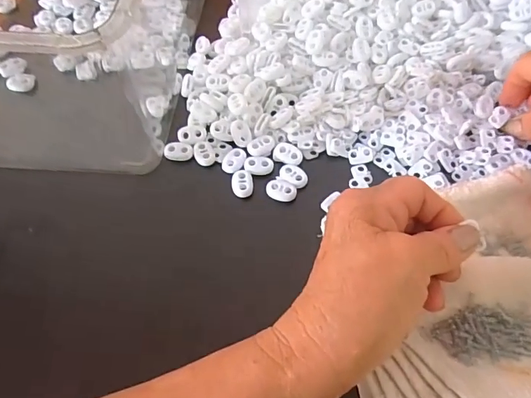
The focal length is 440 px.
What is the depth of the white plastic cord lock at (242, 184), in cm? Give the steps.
Opposite edges: (242, 169), (242, 198)
Actual span ≈ 2.2 cm
Span in the image = 198 - 169 = 29 px
Depth = focal length · actual span / span in the image = 440 · 2.2 / 29 = 33.4 cm
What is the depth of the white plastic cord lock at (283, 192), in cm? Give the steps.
Opposite edges: (265, 190), (297, 190)
Actual span ≈ 2.3 cm
Span in the image = 297 - 265 = 32 px
Depth = focal length · actual span / span in the image = 440 · 2.3 / 32 = 31.6 cm
